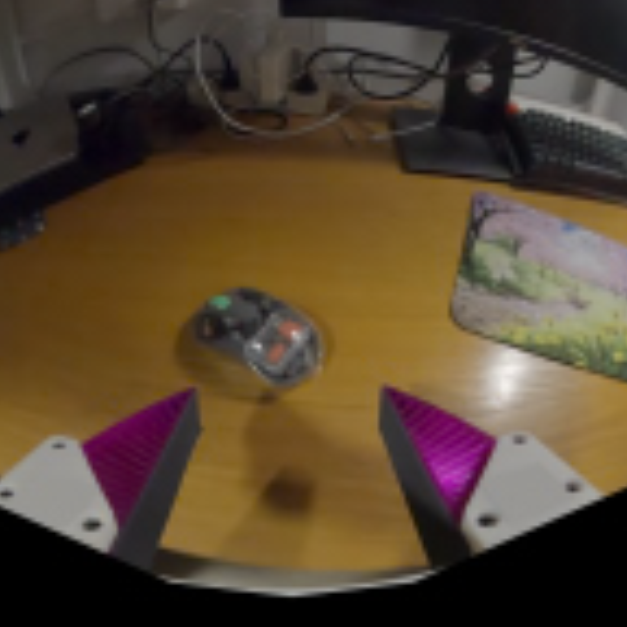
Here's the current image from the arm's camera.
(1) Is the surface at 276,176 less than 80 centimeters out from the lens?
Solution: Yep.
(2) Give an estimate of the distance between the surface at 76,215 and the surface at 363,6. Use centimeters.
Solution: 40.2 centimeters.
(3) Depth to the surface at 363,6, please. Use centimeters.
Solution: 29.8 centimeters.
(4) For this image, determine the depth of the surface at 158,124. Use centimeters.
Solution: 51.3 centimeters.
